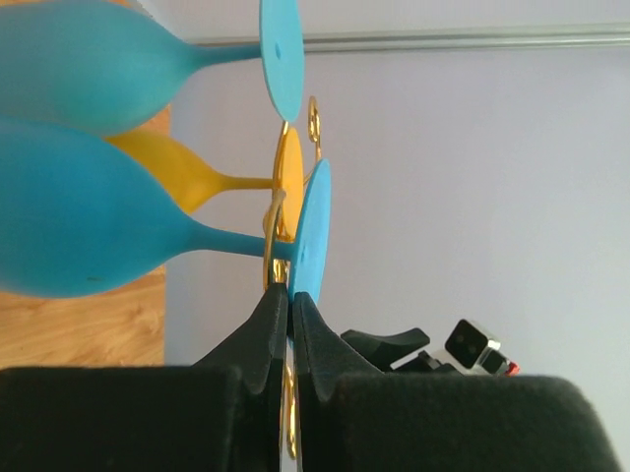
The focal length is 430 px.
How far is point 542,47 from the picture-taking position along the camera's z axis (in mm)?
812

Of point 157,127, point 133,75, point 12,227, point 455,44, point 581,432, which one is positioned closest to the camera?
point 581,432

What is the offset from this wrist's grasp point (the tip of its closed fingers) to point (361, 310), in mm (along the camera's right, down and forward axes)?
(101, 128, 701)

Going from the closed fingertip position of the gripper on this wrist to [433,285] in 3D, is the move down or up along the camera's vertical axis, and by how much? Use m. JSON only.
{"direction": "down", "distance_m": 0.076}

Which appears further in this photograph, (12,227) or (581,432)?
(12,227)

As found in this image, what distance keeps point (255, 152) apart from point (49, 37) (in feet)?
2.208

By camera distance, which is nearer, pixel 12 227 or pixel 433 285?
pixel 12 227

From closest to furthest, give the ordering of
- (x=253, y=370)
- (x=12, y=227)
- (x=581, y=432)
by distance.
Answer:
(x=581, y=432)
(x=253, y=370)
(x=12, y=227)

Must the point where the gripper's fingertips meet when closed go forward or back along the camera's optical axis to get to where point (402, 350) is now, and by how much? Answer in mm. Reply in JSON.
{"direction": "forward", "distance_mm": 286}

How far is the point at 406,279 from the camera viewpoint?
84.1 centimetres

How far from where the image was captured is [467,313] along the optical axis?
0.829 meters

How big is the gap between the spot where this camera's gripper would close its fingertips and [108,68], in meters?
0.154

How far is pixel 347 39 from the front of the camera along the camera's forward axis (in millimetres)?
833

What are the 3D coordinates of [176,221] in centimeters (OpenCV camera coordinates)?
(-5.6, -0.6, 16.8)

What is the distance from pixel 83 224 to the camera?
0.497 feet

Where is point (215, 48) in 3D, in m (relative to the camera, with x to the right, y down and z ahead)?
(-0.053, -0.099, 0.223)

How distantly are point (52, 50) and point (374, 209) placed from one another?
0.690m

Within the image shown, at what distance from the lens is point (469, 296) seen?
0.828 metres

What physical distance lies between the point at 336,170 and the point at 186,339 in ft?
1.552

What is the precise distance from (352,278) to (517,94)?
0.465 metres

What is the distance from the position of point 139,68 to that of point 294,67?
8.3cm

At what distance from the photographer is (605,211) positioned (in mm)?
802

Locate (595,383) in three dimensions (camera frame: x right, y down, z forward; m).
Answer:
(0.516, 0.274, 0.805)

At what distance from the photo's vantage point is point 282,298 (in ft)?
0.415

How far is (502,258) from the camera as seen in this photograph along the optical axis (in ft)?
2.695

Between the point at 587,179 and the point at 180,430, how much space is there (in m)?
0.935
